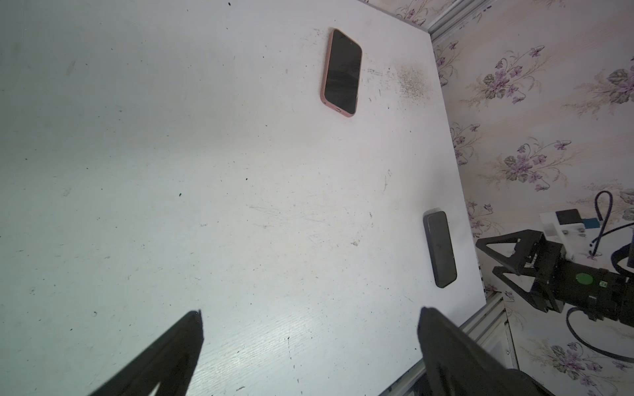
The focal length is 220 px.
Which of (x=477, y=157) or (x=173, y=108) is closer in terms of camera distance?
(x=173, y=108)

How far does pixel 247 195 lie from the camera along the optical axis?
0.30 meters

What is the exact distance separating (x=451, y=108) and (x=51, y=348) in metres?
0.90

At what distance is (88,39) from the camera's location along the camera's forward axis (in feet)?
0.78

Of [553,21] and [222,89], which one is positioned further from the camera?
[553,21]

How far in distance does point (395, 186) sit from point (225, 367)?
15.59 inches

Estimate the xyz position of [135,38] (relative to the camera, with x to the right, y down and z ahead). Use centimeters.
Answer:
(-20.6, -17.1, 25.9)

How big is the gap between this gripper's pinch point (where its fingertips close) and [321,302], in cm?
26.0

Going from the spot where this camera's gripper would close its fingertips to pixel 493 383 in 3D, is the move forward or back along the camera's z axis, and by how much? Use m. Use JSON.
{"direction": "back", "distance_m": 0.035}

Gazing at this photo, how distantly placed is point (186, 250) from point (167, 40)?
243mm

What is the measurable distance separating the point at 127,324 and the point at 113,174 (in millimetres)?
142

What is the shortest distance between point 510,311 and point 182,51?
36.35 inches

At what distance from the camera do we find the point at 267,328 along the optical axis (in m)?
0.29

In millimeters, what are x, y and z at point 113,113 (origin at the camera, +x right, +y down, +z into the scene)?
(-214, -82, 238)

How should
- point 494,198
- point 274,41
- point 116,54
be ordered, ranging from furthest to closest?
point 494,198
point 274,41
point 116,54

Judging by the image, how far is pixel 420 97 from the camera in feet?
1.83

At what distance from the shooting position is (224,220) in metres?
0.28

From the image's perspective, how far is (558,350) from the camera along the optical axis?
21.60 inches

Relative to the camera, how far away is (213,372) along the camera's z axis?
25.2 centimetres

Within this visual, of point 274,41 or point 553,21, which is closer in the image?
point 274,41

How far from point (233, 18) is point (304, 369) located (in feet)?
1.58

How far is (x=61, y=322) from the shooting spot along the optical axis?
0.20 meters

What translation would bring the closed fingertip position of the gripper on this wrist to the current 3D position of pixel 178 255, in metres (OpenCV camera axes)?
(-0.149, 0.013, 0.155)

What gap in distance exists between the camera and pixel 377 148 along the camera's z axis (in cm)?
44.8

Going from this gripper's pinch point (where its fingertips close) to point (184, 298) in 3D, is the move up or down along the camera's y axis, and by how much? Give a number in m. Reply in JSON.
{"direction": "down", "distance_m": 0.056}

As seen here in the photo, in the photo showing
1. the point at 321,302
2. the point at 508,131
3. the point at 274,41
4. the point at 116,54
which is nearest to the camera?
the point at 116,54

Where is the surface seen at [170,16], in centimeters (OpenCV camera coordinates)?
(-18.0, -21.3, 28.3)
